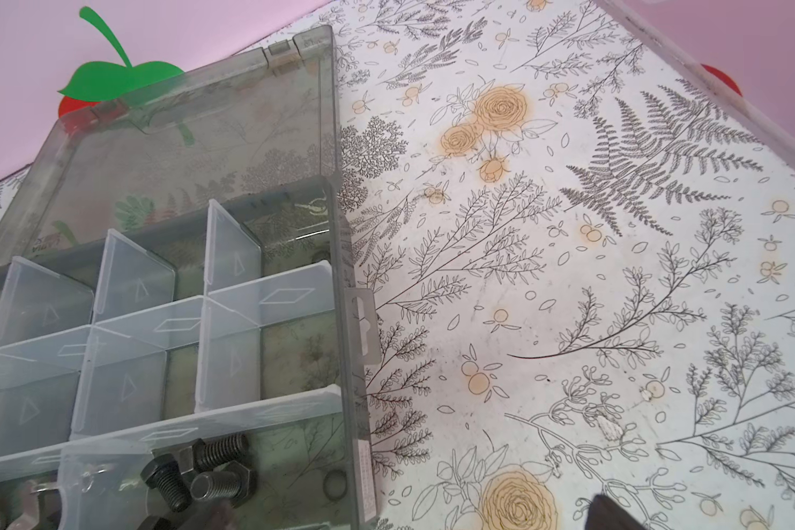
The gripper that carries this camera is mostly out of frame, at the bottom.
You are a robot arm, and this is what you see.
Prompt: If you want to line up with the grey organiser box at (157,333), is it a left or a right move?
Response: left

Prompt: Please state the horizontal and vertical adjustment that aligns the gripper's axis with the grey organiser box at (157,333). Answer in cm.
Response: 16.6 cm left; 2.6 cm down

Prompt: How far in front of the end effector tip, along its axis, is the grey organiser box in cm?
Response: about 14.0 cm

